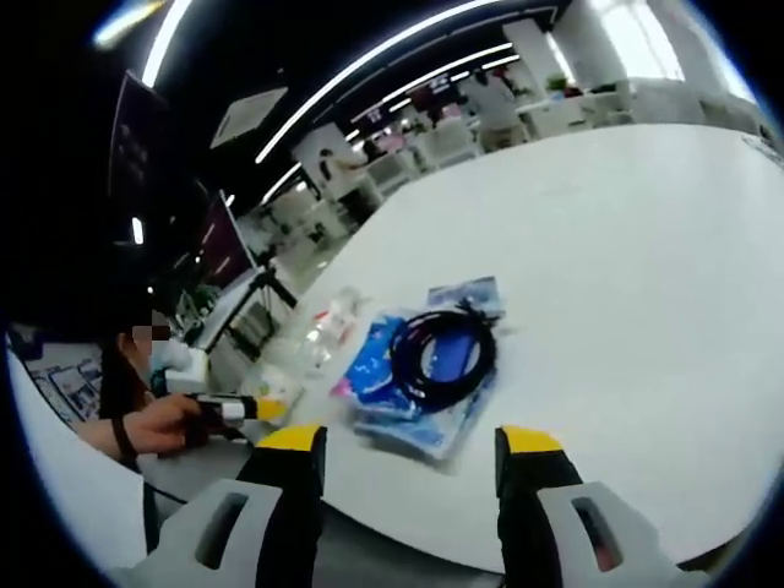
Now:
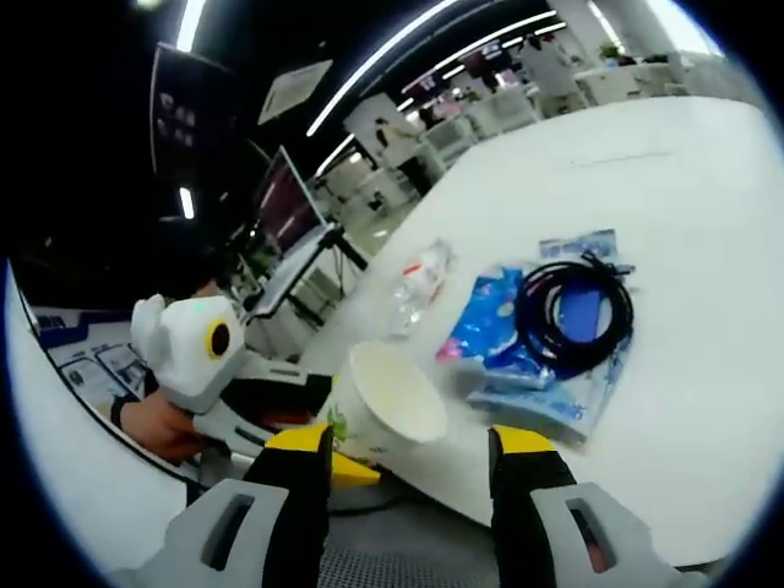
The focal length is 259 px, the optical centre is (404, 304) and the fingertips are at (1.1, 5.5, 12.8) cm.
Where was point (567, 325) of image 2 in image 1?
[437, 366]
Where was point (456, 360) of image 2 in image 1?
[346, 396]
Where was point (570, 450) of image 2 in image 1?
[436, 470]
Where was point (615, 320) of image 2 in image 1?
[480, 361]
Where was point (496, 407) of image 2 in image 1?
[375, 434]
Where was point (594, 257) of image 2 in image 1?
[468, 305]
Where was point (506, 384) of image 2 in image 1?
[380, 415]
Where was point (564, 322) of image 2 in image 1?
[434, 364]
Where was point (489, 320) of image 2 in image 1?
[376, 361]
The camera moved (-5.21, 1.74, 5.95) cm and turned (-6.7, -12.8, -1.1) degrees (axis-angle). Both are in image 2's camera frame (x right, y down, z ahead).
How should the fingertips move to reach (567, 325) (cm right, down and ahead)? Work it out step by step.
Same point in image 1: (437, 366)
Lens distortion: too large to triangulate
Depth by eye ~ 19.6 cm
Right of the camera ~ 14.5 cm
Down from the camera ~ 1.8 cm
From the fingertips = (right, down, depth) - fingertips = (14.5, 1.8, 19.6) - (1.1, 5.5, 12.8) = (13.4, -3.7, 6.8) cm
Between the fingers? no
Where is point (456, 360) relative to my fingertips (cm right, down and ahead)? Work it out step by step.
Same point in image 1: (346, 396)
Lens distortion: too large to triangulate
Depth by eye ~ 22.3 cm
Right of the camera ~ 4.6 cm
Down from the camera ~ 5.0 cm
From the fingertips = (right, down, depth) - fingertips = (4.6, 5.0, 22.3) - (1.1, 5.5, 12.8) = (3.5, -0.5, 9.5) cm
Between the fingers? no
